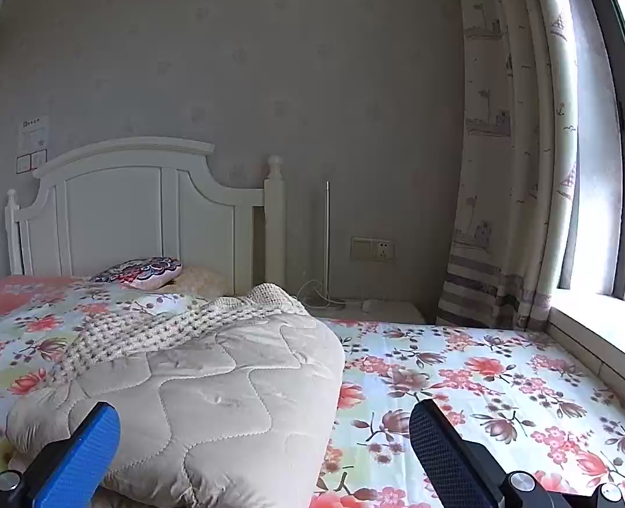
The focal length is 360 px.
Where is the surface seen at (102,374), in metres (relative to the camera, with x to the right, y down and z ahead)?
(-0.162, 0.090, 0.235)

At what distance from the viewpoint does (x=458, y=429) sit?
1.212ft

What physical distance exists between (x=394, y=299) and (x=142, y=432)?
4.264ft

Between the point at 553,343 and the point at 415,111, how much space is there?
101.7 centimetres

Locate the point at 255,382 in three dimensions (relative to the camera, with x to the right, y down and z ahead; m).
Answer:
(-0.042, 0.097, 0.258)

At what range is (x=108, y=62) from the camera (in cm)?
139.9

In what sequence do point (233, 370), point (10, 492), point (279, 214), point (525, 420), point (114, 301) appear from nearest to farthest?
point (10, 492) → point (233, 370) → point (525, 420) → point (114, 301) → point (279, 214)

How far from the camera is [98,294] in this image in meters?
0.665

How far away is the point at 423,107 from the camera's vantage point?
52.02 inches

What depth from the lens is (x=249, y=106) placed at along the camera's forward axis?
1.378 m

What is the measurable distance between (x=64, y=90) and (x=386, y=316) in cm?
188.9

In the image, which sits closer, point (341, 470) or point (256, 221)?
point (341, 470)

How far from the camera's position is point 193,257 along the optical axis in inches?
55.83

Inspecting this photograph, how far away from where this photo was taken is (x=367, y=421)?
0.390m

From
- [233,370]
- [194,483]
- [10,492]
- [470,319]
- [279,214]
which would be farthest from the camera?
[279,214]

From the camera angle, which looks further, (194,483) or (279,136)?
(279,136)

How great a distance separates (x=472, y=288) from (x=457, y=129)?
26.02 inches

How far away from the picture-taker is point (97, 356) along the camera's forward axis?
0.858 ft

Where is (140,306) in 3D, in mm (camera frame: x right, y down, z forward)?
(-334, 96, 641)

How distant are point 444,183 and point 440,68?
49.1 cm

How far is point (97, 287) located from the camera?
71.8 cm

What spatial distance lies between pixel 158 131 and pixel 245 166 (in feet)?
1.442

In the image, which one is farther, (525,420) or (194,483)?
(525,420)
